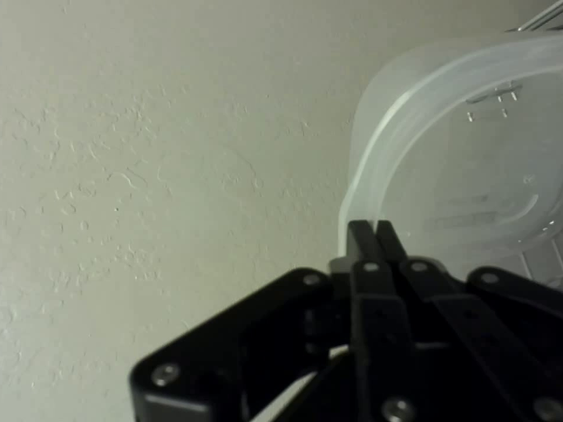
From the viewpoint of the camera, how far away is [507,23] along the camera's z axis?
66.4 centimetres

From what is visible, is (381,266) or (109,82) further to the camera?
(109,82)

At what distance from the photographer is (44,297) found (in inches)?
14.67

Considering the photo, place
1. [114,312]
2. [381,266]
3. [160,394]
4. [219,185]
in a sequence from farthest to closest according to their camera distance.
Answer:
[219,185]
[114,312]
[381,266]
[160,394]

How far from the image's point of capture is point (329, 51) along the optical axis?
1.728 feet

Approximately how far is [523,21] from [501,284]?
0.728 metres

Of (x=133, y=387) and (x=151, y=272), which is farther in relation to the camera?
(x=151, y=272)

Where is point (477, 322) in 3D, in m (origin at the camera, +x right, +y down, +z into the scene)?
(0.043, 0.025, 0.093)

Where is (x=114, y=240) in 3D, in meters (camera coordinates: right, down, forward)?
(-0.153, 0.027, 0.400)

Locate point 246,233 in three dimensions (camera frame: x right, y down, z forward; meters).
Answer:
(-0.036, 0.023, 0.447)

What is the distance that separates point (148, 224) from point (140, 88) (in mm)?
137

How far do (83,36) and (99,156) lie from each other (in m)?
0.122

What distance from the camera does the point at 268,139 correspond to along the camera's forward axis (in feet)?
1.554

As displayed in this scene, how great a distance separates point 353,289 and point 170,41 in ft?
1.363

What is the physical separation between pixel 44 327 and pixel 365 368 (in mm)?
368

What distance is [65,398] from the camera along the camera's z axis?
366 millimetres

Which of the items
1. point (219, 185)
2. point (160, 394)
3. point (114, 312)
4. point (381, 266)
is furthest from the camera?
point (219, 185)

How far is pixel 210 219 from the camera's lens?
435mm

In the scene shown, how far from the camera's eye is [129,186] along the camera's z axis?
0.413 meters

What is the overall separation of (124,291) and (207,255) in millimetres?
82

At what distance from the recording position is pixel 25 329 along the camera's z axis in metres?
0.364

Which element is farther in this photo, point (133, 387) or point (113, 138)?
point (113, 138)

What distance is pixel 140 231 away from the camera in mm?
410
